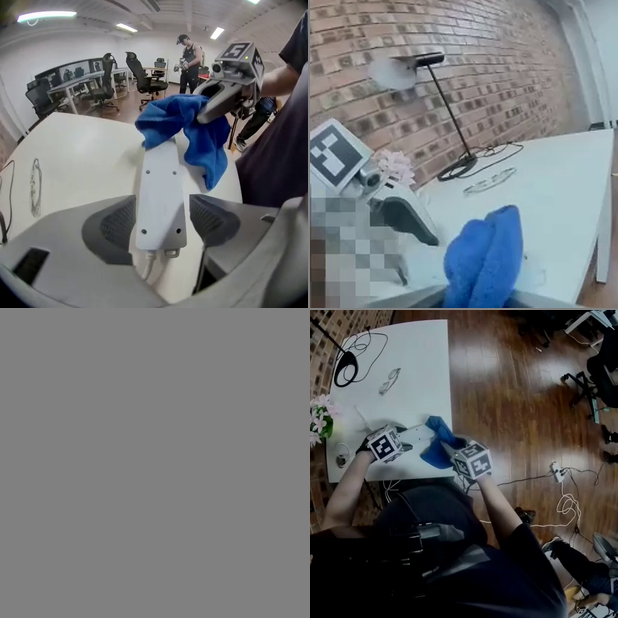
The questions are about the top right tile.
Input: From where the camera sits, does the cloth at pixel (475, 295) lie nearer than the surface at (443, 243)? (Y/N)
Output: Y
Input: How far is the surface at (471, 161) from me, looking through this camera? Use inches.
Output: 28.0 inches
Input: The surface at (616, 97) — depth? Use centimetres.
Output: 263.7 centimetres
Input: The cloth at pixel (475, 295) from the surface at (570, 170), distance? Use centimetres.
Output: 36.1 centimetres
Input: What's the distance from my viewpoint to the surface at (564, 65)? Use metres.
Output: 2.409 metres
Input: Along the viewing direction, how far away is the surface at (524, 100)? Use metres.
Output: 1.370 metres
